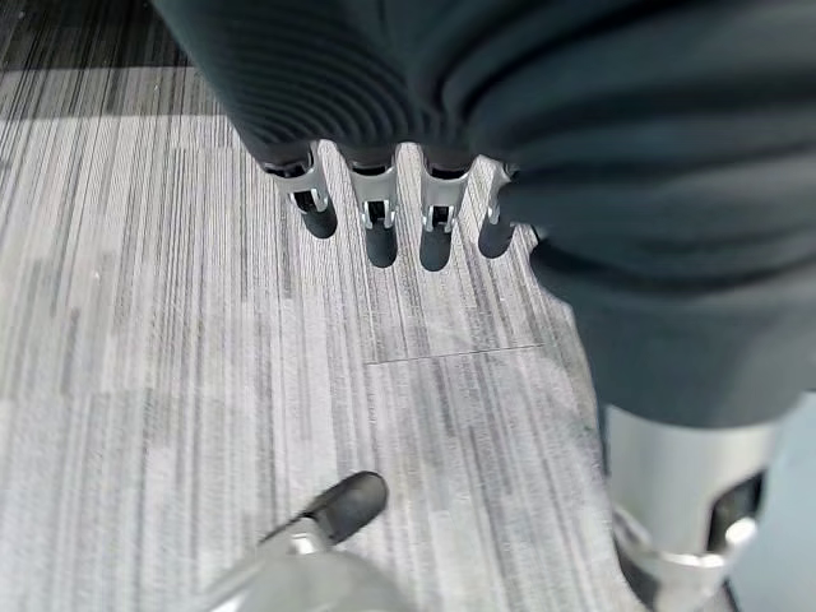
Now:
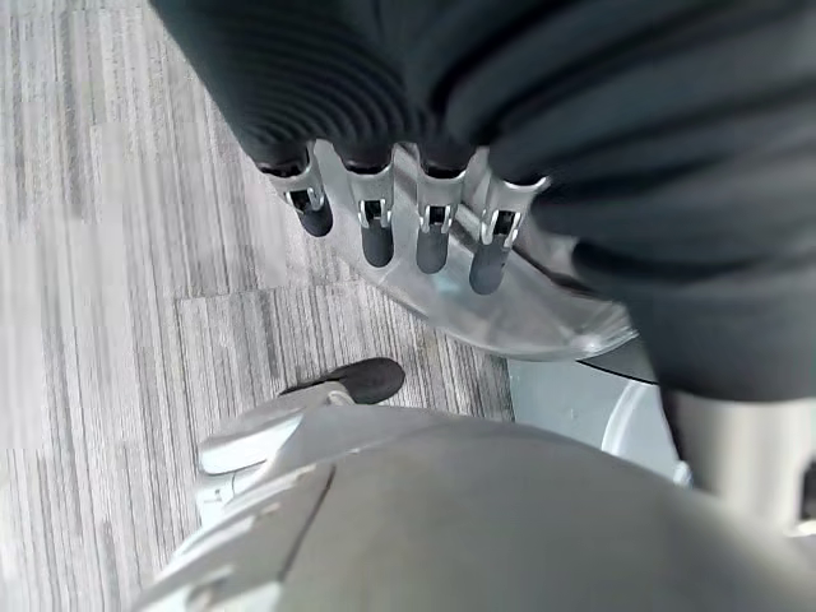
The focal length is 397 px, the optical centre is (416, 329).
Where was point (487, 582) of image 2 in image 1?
out of view
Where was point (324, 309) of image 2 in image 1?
[488, 373]
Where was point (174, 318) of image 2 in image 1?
[363, 380]
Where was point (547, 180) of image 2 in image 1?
on the gripper
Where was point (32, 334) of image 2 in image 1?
[245, 395]
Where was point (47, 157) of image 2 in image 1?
[267, 253]
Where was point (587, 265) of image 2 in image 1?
on the gripper
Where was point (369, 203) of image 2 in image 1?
on the gripper
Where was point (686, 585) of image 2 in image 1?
out of view
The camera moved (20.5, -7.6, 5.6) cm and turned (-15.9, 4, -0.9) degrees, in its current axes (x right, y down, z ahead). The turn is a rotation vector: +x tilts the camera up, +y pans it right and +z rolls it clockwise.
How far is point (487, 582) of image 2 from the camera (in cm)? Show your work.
Same point in image 1: out of view, so can't triangulate
Depth ≈ 6.5 cm
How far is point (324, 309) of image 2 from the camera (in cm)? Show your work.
Same point in image 1: (488, 373)
Lens distortion: small
With the camera's turn undone = (488, 373) rotated by (15.9, -4, 0.9) degrees = (460, 263)
Parallax in x = 460 - 324 = 136 px
Pixels from centre = 460 - 416 = 44 px
Depth = (focal length * move right - pixels from centre * move ahead) / parallax = (397 * 20.5 - 44 * 5.6) / 136 = (8138.5 - 246.4) / 136 = 7892.1 / 136 = 58.0 cm
